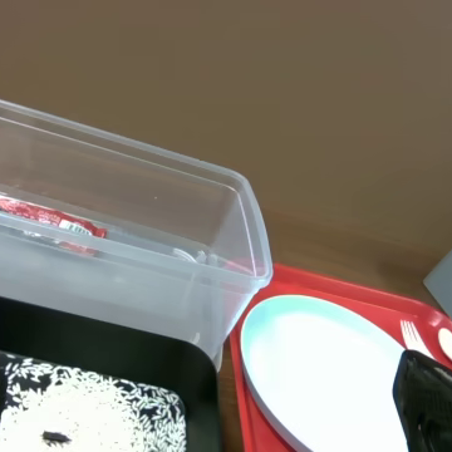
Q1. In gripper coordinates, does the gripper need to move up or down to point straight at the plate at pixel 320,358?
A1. In the end effector's frame, pointing straight at the plate at pixel 320,358 requires the gripper to move down.

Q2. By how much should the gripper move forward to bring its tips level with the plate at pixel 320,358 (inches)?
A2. 8.2 inches ahead.

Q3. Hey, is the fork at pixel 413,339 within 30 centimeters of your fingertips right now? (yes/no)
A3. no

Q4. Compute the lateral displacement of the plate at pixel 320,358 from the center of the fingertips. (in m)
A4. 0.108 meters to the right to line up with the plate at pixel 320,358.

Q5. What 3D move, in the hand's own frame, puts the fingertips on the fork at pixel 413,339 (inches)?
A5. Measured from the fingertips in the gripper's own frame, the fork at pixel 413,339 lies 9.0 inches to the right, 9.0 inches down and 10.5 inches forward.

